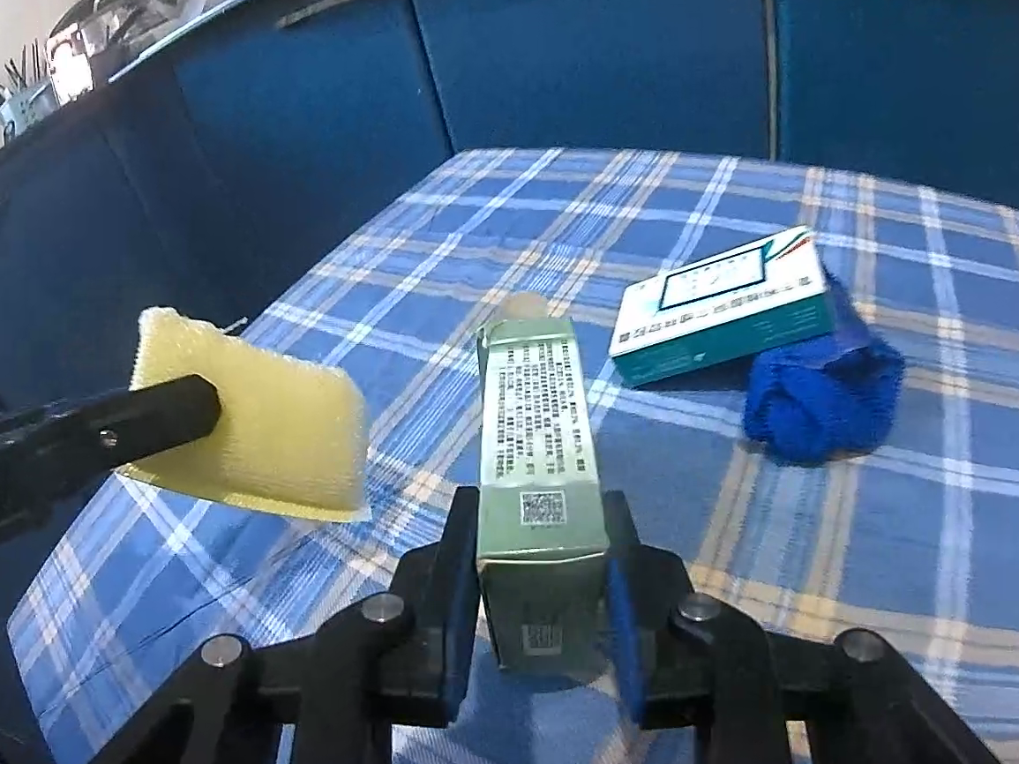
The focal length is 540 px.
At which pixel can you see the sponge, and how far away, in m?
281,435, 0.15 m
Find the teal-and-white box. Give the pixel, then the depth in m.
723,310, 0.19 m
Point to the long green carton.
537,418
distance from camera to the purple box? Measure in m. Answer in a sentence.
I can't spot any purple box.
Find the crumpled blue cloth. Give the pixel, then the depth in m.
821,408, 0.17 m
